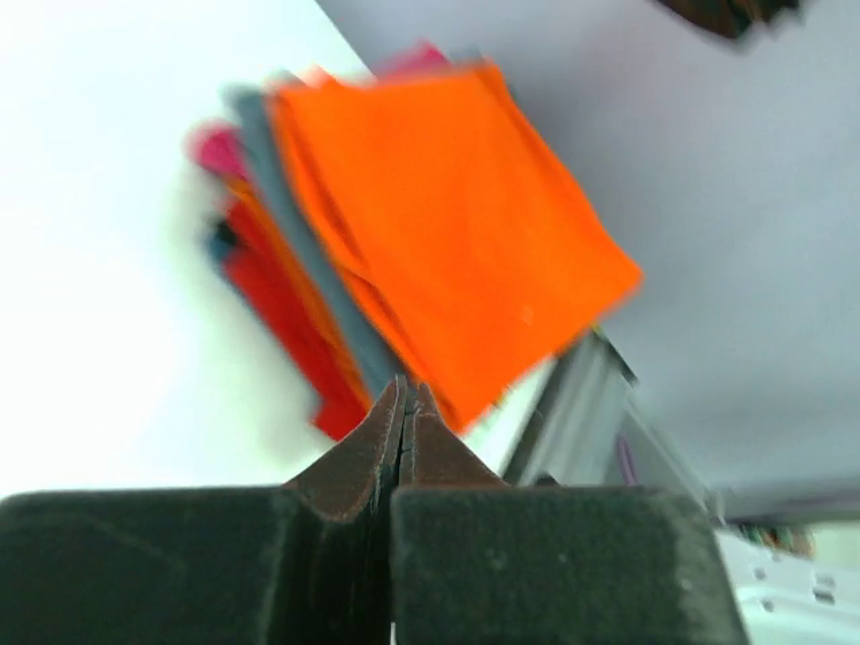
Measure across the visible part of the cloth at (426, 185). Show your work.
Real span: about 18.6 cm
Edge pixels: (357, 86), (545, 354)
Span in pixels = sqrt((545 - 357)^2 + (354 - 86)^2) = 327 px
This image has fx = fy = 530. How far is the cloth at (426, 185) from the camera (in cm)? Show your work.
Distance from the camera = focal length * real span / span in pixels = 530 * 18.6 / 327 = 30.1 cm
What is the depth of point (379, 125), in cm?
29.3
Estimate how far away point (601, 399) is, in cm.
58.4
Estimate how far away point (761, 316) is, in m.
0.503
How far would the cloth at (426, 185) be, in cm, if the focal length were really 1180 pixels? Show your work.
Distance from the camera = focal length * real span / span in pixels = 1180 * 18.6 / 327 = 67.1 cm
